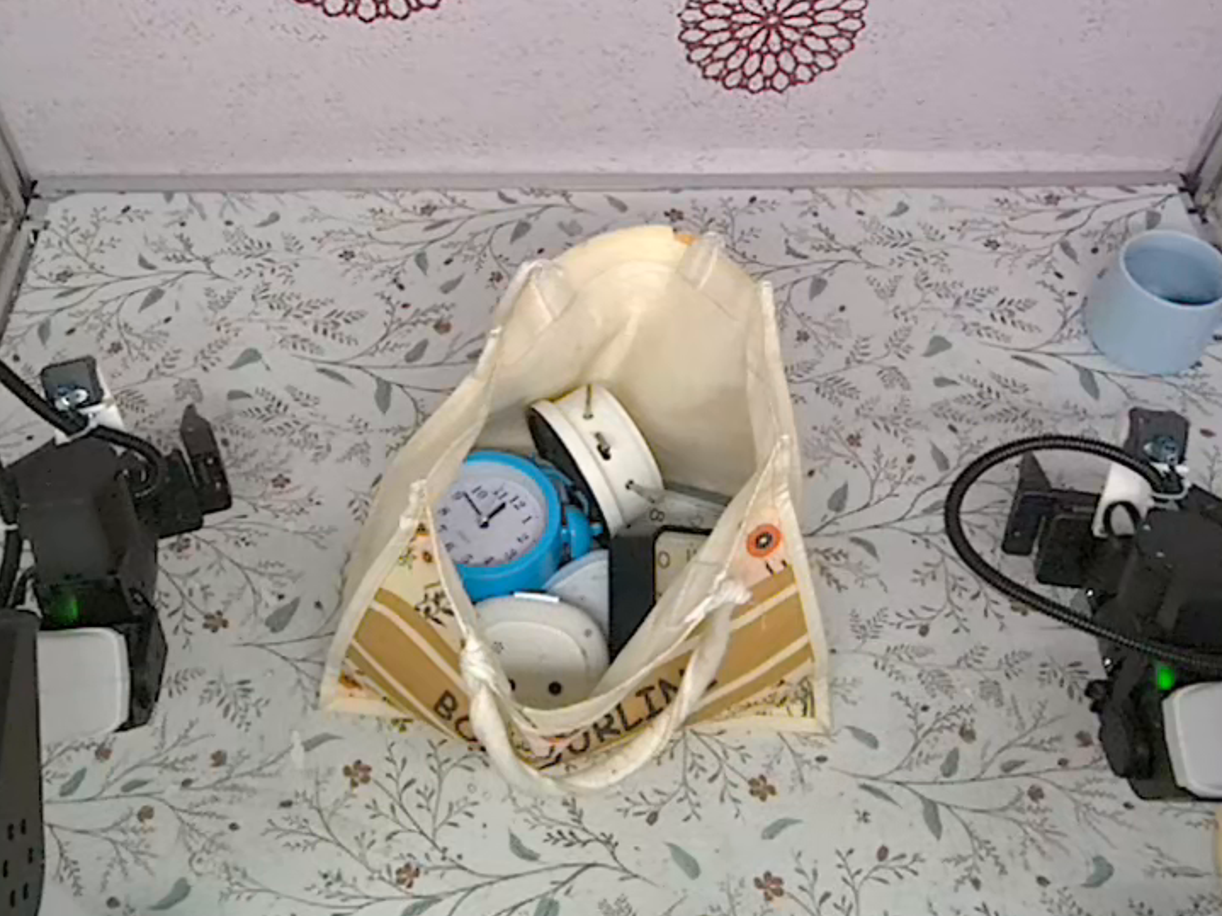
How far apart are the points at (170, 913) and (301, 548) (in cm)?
26.9
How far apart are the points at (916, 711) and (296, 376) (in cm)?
56.8
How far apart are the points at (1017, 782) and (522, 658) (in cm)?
36.0
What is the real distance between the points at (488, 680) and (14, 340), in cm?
66.9
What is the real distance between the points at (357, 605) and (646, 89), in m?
0.613
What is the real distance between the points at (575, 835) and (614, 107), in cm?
65.8
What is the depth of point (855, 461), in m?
1.038
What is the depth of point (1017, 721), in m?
0.898
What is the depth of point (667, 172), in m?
1.269
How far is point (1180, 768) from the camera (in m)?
0.683
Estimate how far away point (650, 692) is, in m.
0.790
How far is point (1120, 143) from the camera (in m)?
1.246
